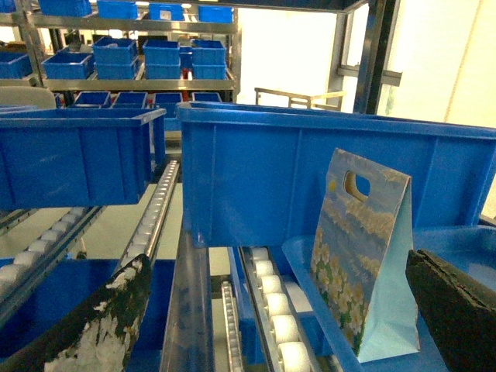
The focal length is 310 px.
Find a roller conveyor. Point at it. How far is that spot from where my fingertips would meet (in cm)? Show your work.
Where the fingertips would meet: at (282, 262), depth ≈ 10.0 cm
Roller conveyor: at (275, 311), depth ≈ 32.4 cm
Forward = object depth - fingertip depth = 32.4 - 10.0 = 22.4 cm
Right of the fingertips ≈ 1.2 cm
Down from the fingertips ≈ 10.2 cm
Total distance = √(forward² + right² + down²) = √(22.4² + 1.2² + 10.2²) = 24.6 cm
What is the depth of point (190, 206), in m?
0.399
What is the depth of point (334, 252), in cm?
30.0
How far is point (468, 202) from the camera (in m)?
0.475
